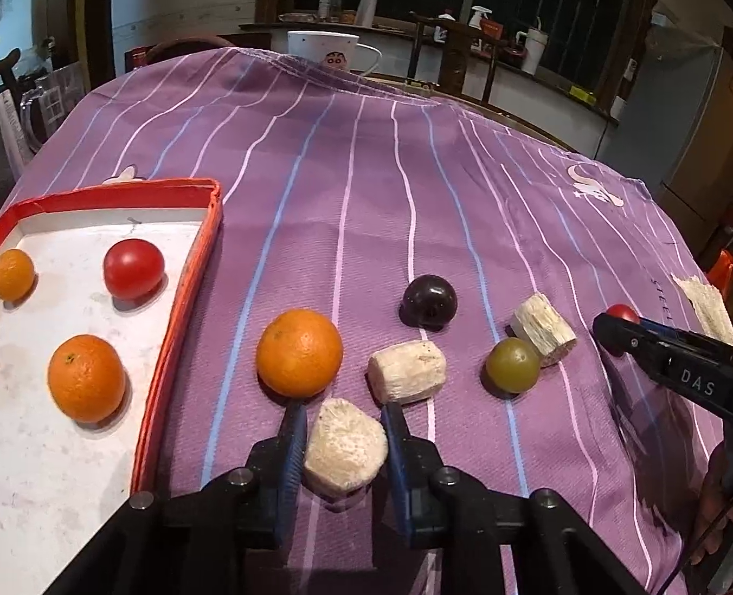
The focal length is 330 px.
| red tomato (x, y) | (x=134, y=268) |
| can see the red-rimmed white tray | yes |
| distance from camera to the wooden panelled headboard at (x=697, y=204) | not in frame |
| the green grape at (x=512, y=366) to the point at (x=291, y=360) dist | 3.8in |
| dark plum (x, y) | (x=430, y=301) |
